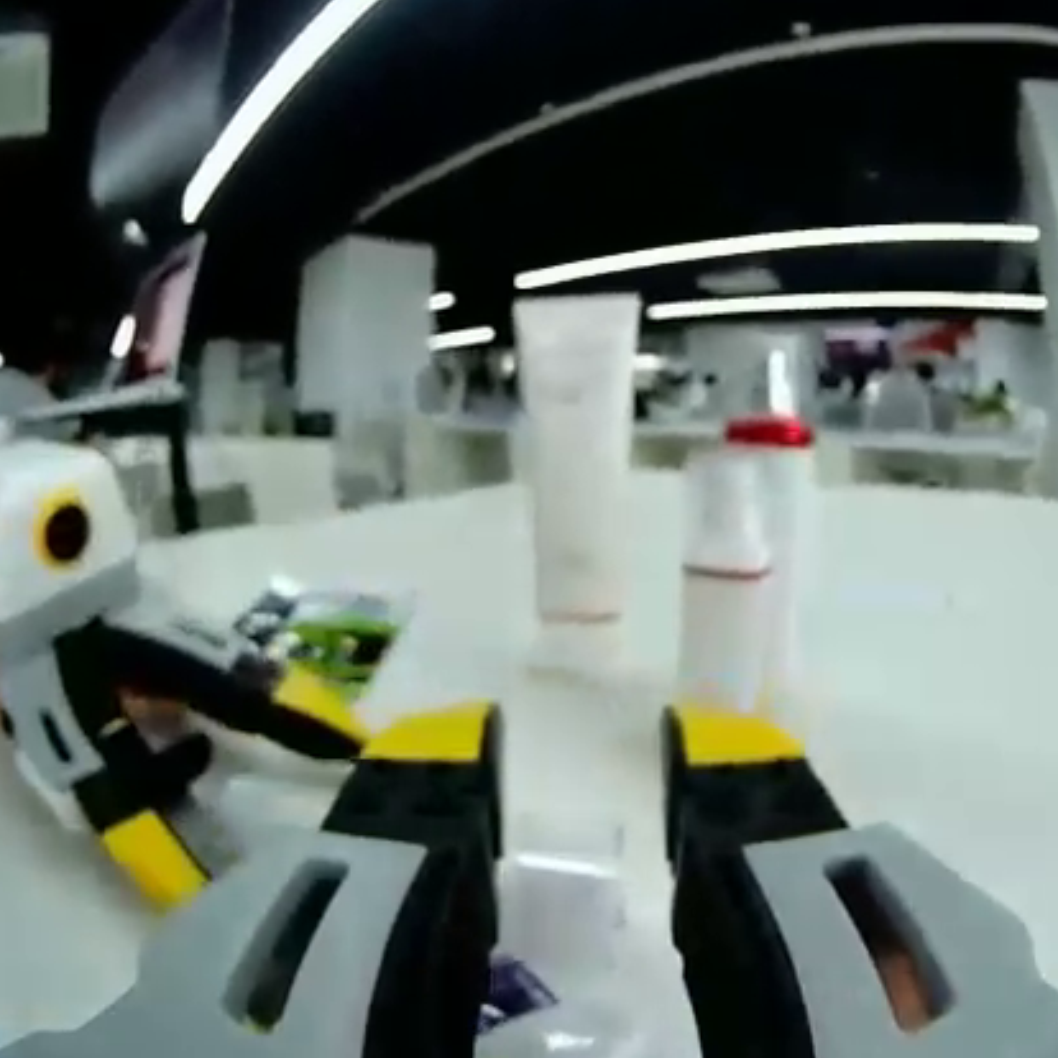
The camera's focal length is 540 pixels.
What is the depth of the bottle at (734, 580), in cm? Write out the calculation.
Physical span ≈ 2.8 cm
Edge pixels: (682, 578), (767, 582)
Apparent span = √((767 - 682)² + (582 - 578)²) = 85 px
Depth = focal length × physical span / apparent span = 540 × 2.8 / 85 = 17.8 cm
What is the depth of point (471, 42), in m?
2.226
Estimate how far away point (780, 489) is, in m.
0.201
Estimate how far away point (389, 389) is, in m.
4.271
